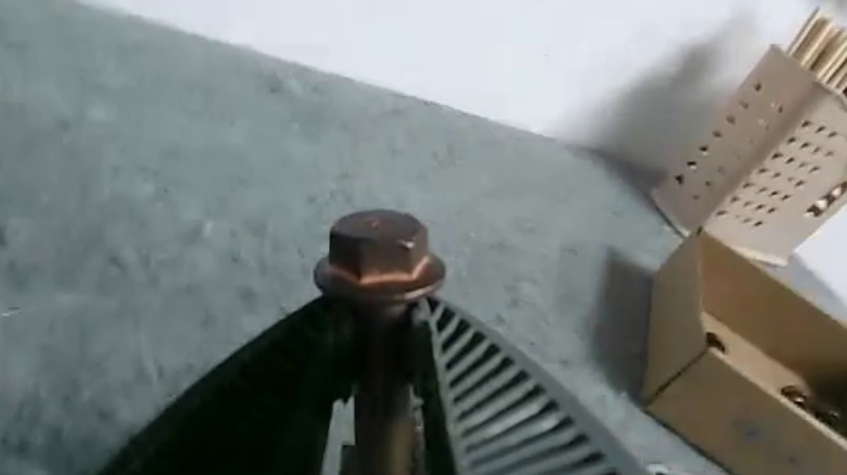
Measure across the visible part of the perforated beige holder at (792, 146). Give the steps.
Actual size ≈ 13.1 cm
Opposite edges: (728, 102), (846, 201)
Apparent size = √((846 - 728)² + (201 - 102)²) = 154 px
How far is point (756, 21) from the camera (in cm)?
59.2
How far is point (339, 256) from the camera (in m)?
0.118
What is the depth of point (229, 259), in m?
0.309
